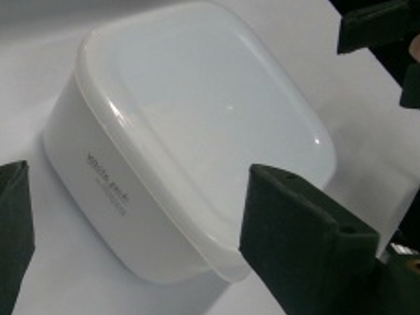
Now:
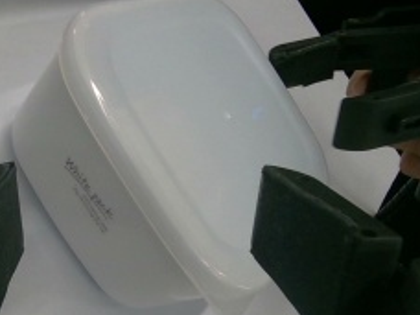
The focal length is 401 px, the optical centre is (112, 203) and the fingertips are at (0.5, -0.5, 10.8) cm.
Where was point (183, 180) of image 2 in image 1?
[189, 166]
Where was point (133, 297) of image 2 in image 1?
[154, 273]
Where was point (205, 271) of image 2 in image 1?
[213, 245]
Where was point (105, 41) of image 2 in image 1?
[115, 56]
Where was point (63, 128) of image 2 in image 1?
[84, 130]
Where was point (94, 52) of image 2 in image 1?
[105, 66]
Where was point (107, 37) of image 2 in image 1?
[116, 52]
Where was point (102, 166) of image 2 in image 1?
[117, 160]
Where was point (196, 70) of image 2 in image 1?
[199, 71]
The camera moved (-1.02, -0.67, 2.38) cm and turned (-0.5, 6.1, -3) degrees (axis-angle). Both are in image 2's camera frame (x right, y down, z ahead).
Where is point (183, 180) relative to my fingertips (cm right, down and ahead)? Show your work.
In image 1: (189, 166)
Lens distortion: small
Without the rotation = (189, 166) rotated by (0.5, -6.1, 3) degrees = (147, 166)
Parallax in x = 147 − 183 = -36 px
Pixels from centre = 147 − 112 = 35 px
Depth = (focal length × move right − pixels from centre × move ahead) ÷ parallax = (401 × (-1.02) − 35 × 2.38) ÷ (-36) = (-409.02 − 83.3) ÷ (-36) = -492.32 ÷ (-36) = 13.7 cm
Right of the camera = (x − centre x) × depth ÷ focal length = (183 − 112) × 13.7 ÷ 401 = 2.4 cm
Down from the camera = (y − centre y) × depth ÷ focal length = (180 − 203) × 13.7 ÷ 401 = -0.8 cm
From the fingertips = (right, down, depth) − fingertips = (2.4, -0.8, 13.7) − (0.5, -0.5, 10.8) = (1.9, -0.3, 2.9) cm
Is that point where the fingertips would close? no
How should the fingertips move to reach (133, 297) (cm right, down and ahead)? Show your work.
In image 1: (154, 273)
Lens distortion: small
Without the rotation = (154, 273) rotated by (0.5, -6.1, 3) degrees = (108, 270)
Parallax in y = 270 − 297 = -27 px
Pixels from centre = 270 − 203 = 67 px
Depth = (focal length × move down − pixels from centre × move ahead) ÷ parallax = (401 × (-0.67) − 67 × 2.38) ÷ (-27) = (-268.67 − 159.46) ÷ (-27) = -428.13 ÷ (-27) = 15.9 cm
Right of the camera = (x − centre x) × depth ÷ focal length = (133 − 112) × 15.9 ÷ 401 = 0.8 cm
Down from the camera = (y − centre y) × depth ÷ focal length = (297 − 203) × 15.9 ÷ 401 = 3.7 cm
From the fingertips = (right, down, depth) − fingertips = (0.8, 3.7, 15.9) − (0.5, -0.5, 10.8) = (0.3, 4.2, 5.1) cm
Is that point where the fingertips would close? no
